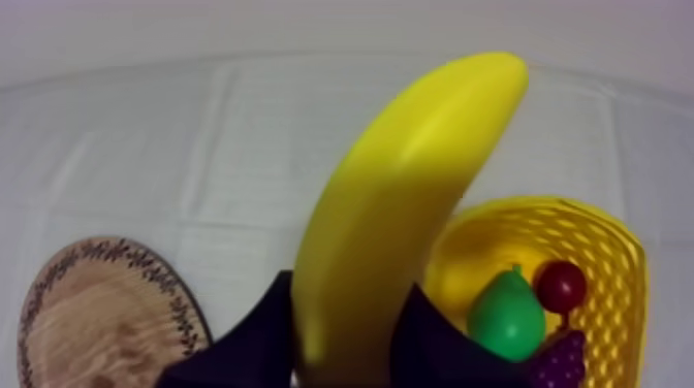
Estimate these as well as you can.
Need depth of the surface at (252,213) from the camera. Use mm. Digits only.
382
What is the distance between the camera and the surface at (566,104) (mm)? Digits only.
399
How far back from the lens is the surface at (119,40) (mm)? Digits only.
419
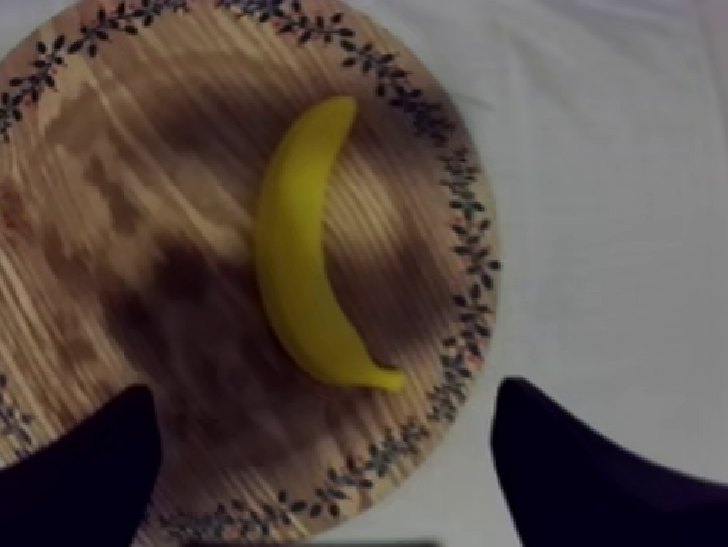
Need depth of the surface at (336,98) from the camera. Use mm. Digits only.
268
What is the distance between the camera and the surface at (73,141) (mm)? Digits only.
251
How far back from the lens is the surface at (225,312) (mm)? Digits only.
272
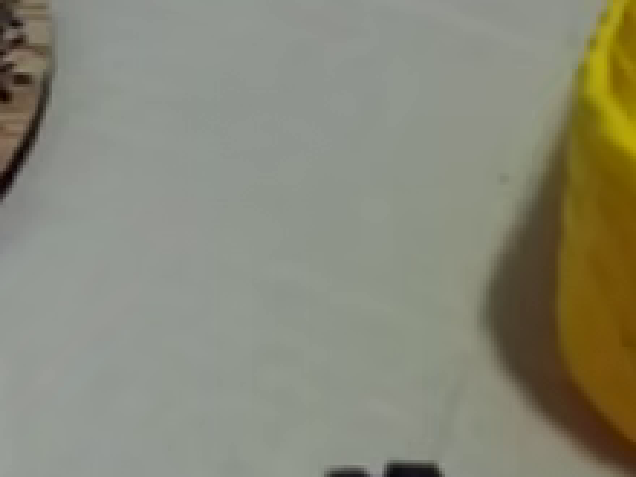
Need depth of the surface at (440,215) from the camera. Use mm. Digits only.
381
What is the distance between the camera and the surface at (417,73) (mm)? Digits only.
432
How far back from the lens is the surface at (39,406) (mm)? Digits only.
305
